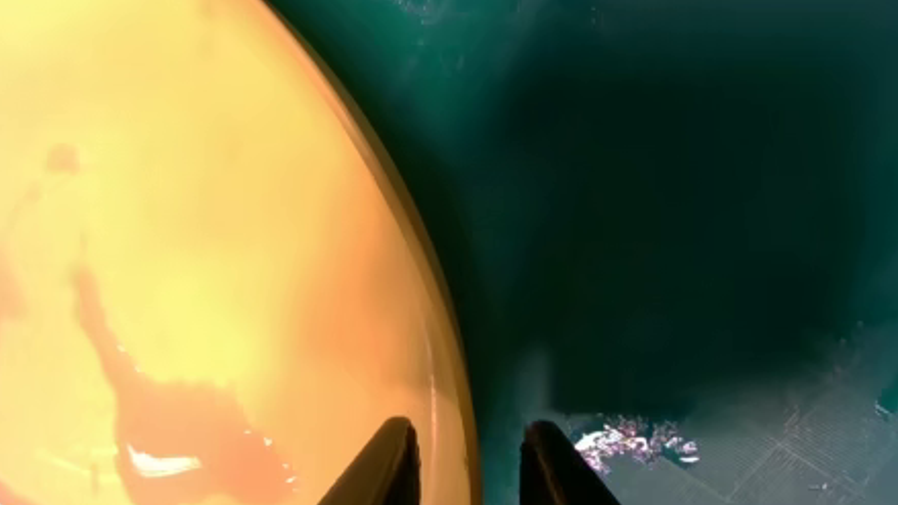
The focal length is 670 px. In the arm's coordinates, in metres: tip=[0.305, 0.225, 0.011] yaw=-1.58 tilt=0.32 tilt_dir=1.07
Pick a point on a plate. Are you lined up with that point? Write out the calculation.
Plate: at (86, 238)
Where the gripper would land: (489, 408)
Error right in the image: about -0.073 m
Error up in the image: about 0.022 m
Image right, in the arm's axes = (cos(yaw), sin(yaw)) = (cos(-1.58), sin(-1.58)) = (-0.009, -1.000)
Image up, in the arm's axes = (-sin(yaw), cos(yaw)) = (1.000, -0.009)
Move = error right * image right + error up * image up = -0.073 * (-0.009, -1.000) + 0.022 * (1.000, -0.009) = (0.023, 0.073) m
New position = tip + move = (0.305, 0.225) + (0.023, 0.073) = (0.328, 0.298) m
Distance to move = sqrt(0.023^2 + 0.073^2) = 0.077 m
Lined up (within 0.02 m)? 0.077 >= 0.02, so no
